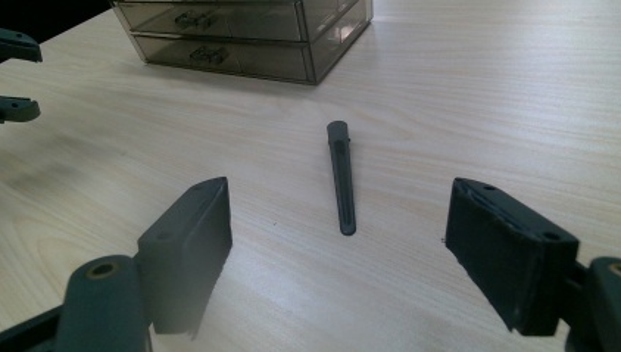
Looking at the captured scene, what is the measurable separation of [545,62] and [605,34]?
2.22 inches

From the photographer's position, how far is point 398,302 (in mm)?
140

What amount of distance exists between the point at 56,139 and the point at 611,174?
0.409m

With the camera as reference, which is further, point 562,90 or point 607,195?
point 562,90

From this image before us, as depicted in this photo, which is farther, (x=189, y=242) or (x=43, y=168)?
(x=43, y=168)

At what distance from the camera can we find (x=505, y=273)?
0.241 feet

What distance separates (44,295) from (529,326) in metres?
0.224

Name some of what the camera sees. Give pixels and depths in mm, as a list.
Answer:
- black hair clip (340, 177): 187 mm

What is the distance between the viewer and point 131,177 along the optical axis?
232mm

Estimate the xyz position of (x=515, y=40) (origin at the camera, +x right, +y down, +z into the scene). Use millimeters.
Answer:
(168, -111, 260)

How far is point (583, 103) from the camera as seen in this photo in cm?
20.0

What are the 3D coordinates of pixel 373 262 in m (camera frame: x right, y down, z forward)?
(0.030, 0.042, 0.154)

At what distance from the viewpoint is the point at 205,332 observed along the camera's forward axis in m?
0.146

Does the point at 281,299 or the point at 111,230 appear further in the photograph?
the point at 111,230

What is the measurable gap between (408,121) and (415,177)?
51mm

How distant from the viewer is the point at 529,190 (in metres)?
0.166

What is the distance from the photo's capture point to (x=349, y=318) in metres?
0.139

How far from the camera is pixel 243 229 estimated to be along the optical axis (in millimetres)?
182
